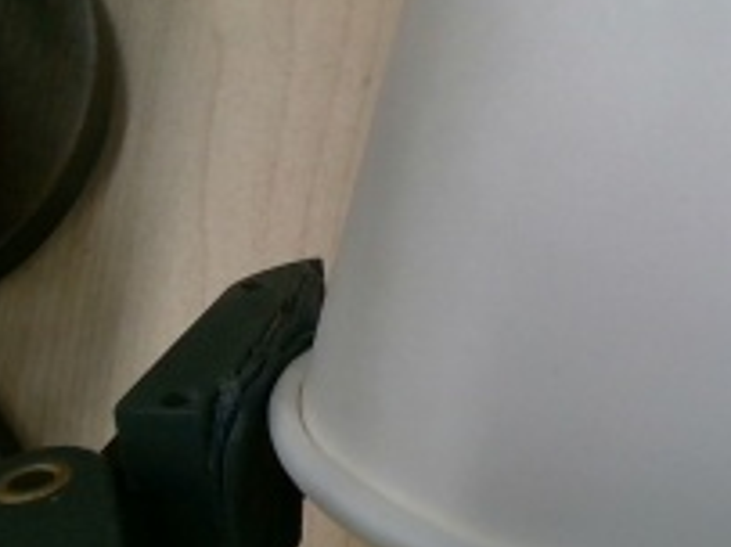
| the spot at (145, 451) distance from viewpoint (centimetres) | 7 |
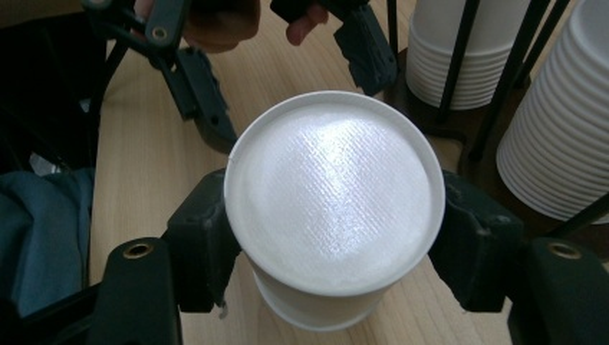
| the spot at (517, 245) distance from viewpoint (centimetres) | 7 |
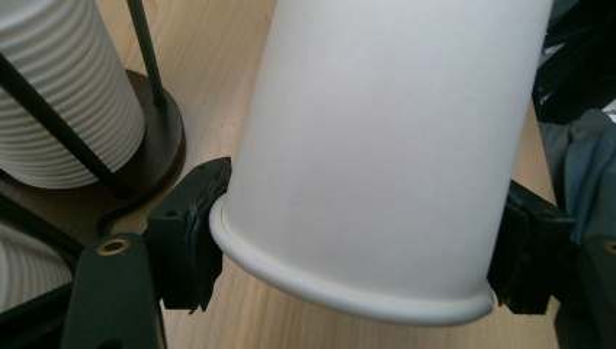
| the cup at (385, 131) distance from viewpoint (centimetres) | 5 |
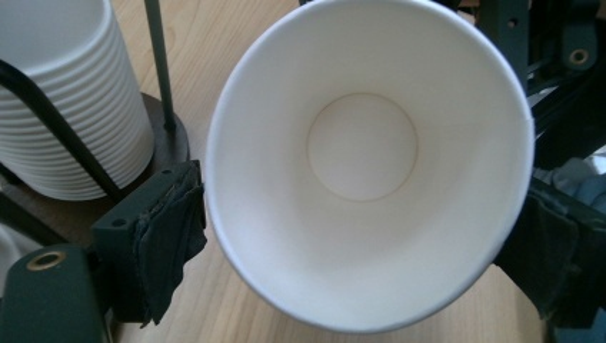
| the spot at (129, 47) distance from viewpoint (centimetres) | 26 |
